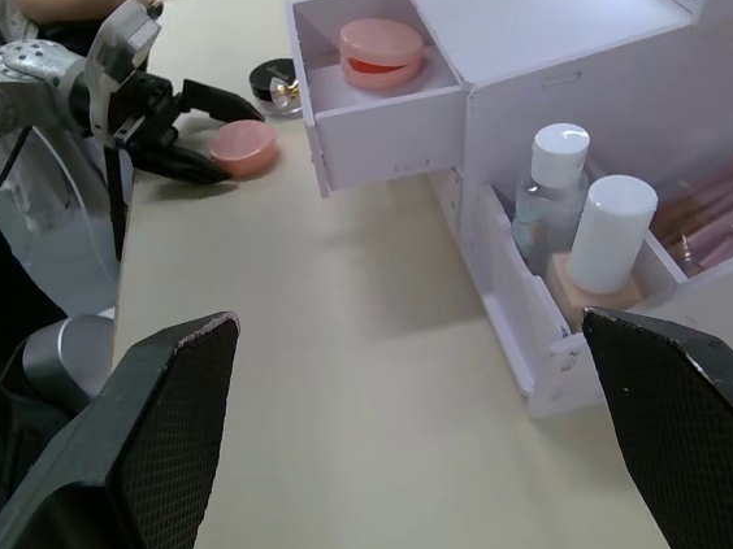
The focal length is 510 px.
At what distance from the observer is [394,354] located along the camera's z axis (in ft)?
0.96

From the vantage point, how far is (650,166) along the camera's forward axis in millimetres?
301

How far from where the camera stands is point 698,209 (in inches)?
11.57

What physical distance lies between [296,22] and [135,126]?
14.7cm

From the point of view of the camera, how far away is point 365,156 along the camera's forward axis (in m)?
0.27

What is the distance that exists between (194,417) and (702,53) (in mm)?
290

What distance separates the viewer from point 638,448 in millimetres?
84

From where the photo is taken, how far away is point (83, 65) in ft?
1.31

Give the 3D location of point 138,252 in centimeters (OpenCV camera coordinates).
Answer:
(-16.7, -1.6, 37.1)

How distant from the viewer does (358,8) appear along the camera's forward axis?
0.34m

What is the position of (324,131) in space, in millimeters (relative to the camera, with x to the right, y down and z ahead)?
(-21, -71, 256)

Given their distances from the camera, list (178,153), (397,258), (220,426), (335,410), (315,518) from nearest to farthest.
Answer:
(220,426) < (315,518) < (335,410) < (397,258) < (178,153)

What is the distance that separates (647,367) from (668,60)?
0.23m

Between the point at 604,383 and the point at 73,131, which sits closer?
the point at 604,383

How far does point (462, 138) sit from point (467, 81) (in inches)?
1.28

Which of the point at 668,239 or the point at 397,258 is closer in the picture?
the point at 668,239

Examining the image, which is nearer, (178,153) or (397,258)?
(397,258)

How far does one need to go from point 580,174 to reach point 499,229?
5.0 centimetres

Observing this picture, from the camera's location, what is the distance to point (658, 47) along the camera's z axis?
0.805 ft

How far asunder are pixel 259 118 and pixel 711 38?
1.091 ft

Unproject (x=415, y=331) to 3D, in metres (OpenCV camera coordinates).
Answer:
(0.029, 0.034, 0.302)

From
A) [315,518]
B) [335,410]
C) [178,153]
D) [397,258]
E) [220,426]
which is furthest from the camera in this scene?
[178,153]

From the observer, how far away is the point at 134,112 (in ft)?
1.28
